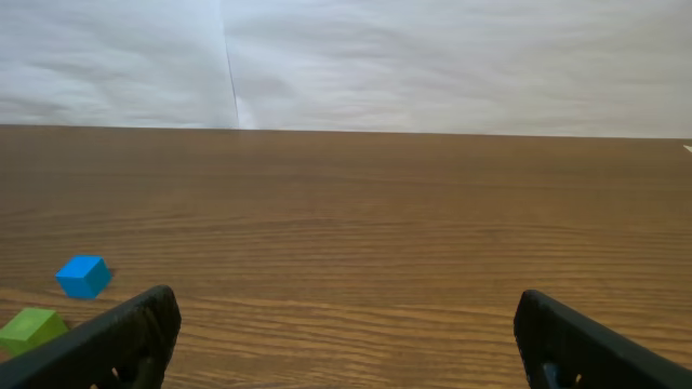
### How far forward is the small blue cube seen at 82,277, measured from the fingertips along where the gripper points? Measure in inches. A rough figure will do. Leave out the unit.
6

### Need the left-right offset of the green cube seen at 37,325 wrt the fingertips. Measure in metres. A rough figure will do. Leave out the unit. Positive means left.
0.23

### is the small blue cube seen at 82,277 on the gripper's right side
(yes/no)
no

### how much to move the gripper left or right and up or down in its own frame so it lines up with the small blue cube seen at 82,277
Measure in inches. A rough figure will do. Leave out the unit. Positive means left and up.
9, -5

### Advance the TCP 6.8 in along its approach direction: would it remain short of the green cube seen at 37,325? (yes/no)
no

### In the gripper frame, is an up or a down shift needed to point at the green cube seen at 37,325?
down

